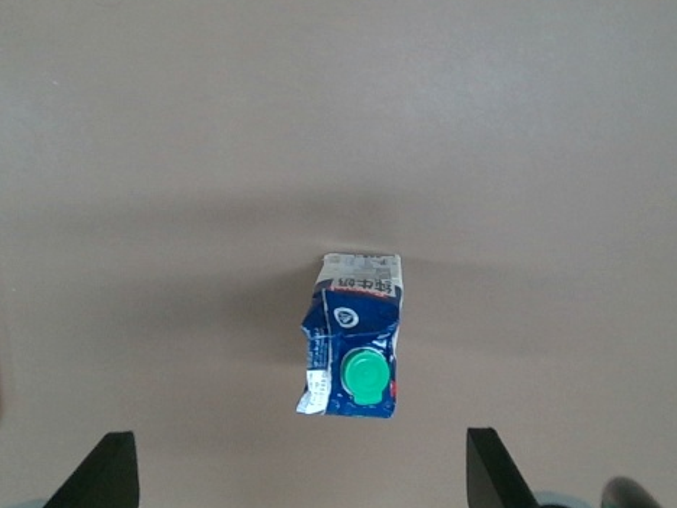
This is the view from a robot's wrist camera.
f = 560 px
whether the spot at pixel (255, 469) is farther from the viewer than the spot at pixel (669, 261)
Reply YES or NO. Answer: YES
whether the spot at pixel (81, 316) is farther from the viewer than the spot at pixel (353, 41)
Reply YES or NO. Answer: YES
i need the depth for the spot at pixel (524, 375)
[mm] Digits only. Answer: 576
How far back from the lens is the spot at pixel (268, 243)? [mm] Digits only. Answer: 569
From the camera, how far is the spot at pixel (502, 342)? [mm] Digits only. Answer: 571
